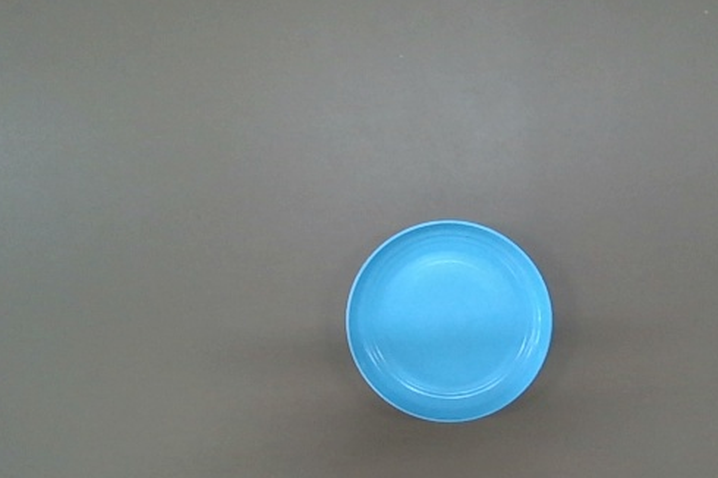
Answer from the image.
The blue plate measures 20 centimeters across.
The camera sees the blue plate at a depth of 56 centimeters.
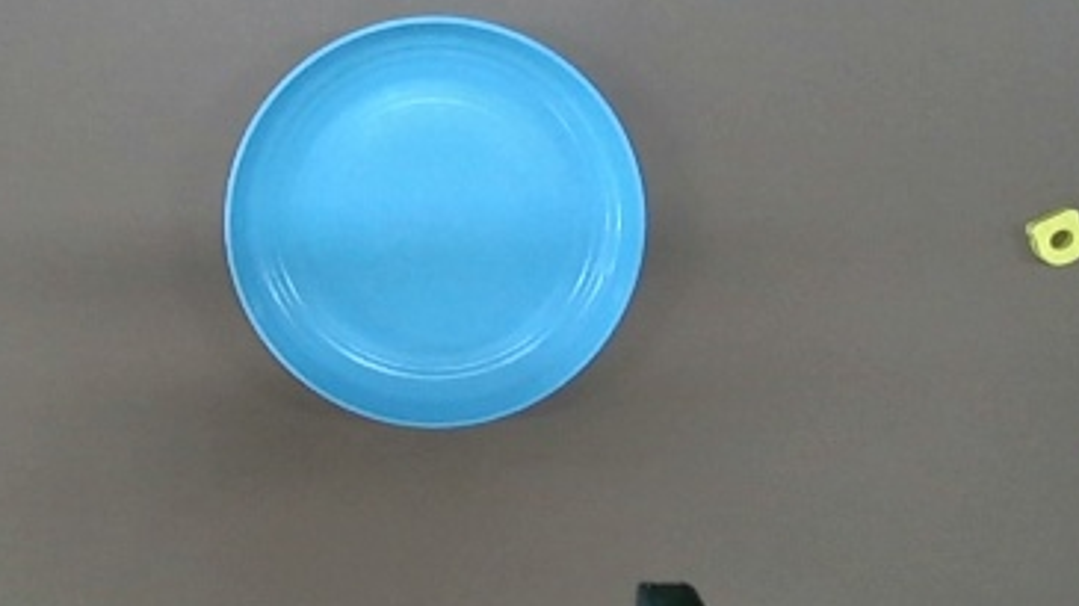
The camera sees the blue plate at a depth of 56 centimeters.
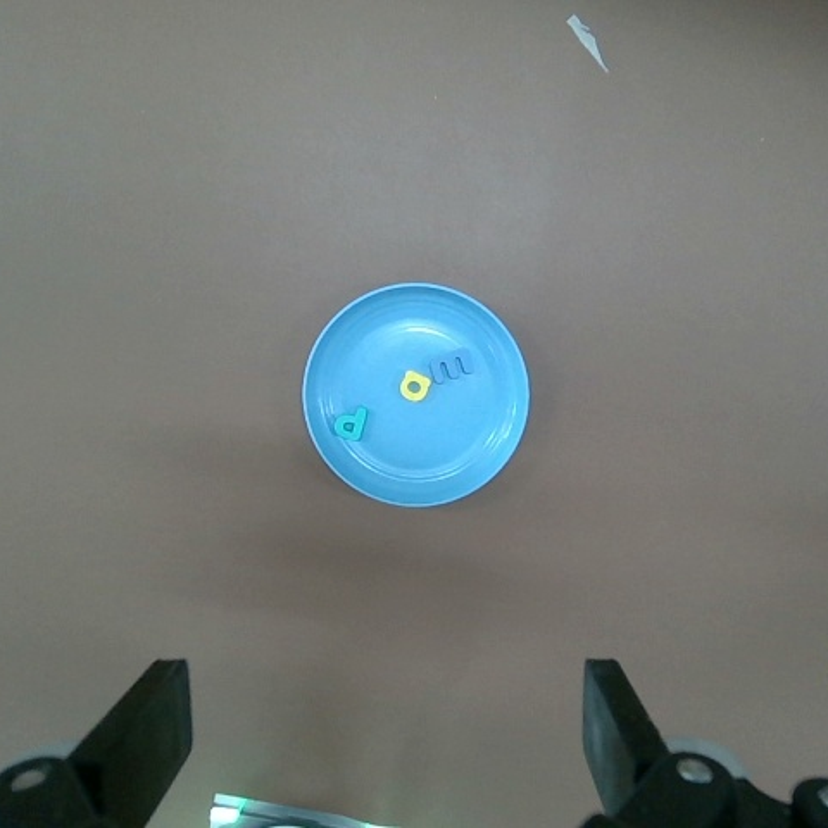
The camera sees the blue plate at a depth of 61 centimeters.
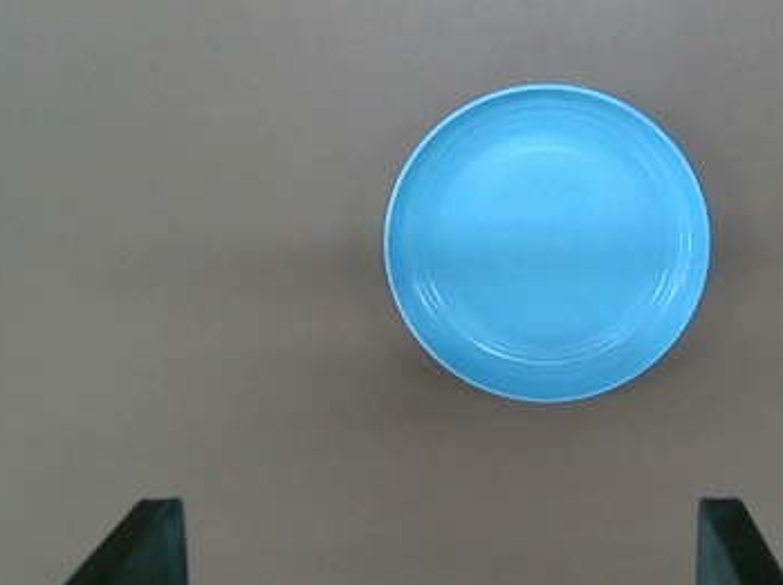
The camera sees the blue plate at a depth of 54 centimeters.
